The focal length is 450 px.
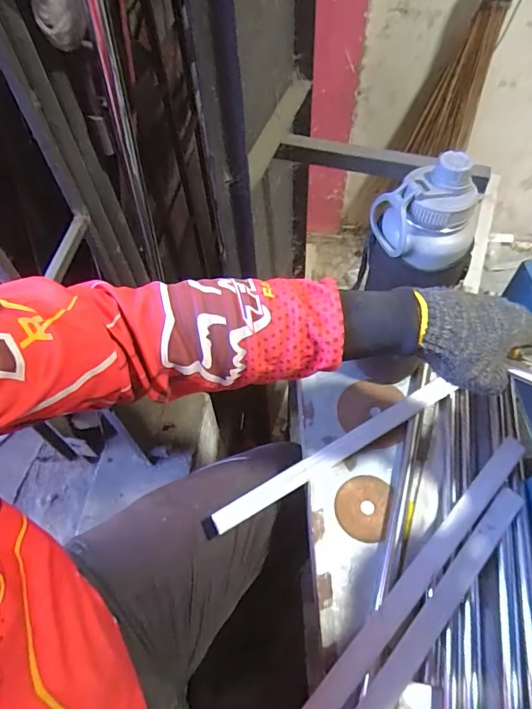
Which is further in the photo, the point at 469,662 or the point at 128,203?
the point at 128,203

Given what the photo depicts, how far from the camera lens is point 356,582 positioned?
0.468 meters

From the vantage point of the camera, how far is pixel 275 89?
0.611m

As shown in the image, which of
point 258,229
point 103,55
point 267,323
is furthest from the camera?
point 258,229

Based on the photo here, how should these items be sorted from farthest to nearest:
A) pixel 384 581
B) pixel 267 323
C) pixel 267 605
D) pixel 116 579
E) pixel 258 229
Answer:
pixel 267 605
pixel 258 229
pixel 116 579
pixel 384 581
pixel 267 323

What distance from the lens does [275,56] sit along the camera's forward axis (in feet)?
1.889

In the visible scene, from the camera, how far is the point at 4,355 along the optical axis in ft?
0.877

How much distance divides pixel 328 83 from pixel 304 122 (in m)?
0.565

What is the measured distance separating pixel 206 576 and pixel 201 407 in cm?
30.2

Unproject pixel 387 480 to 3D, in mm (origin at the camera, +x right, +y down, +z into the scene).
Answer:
(146, 150, 528)

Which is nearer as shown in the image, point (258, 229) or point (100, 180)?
point (100, 180)

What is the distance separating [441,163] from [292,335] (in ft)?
0.666

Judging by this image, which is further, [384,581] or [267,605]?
[267,605]

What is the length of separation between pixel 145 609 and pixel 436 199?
20.12 inches

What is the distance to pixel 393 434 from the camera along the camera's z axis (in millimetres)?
550

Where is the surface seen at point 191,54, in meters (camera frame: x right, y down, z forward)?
(-0.117, -0.483, 0.733)

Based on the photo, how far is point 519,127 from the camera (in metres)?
1.148

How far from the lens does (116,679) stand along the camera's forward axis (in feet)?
1.253

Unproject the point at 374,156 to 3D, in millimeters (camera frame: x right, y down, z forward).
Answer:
(141, -254, 564)

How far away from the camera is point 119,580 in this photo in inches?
20.33

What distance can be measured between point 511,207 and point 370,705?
4.566ft

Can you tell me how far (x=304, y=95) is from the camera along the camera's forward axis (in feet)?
2.153

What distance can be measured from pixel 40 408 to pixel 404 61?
3.870 ft
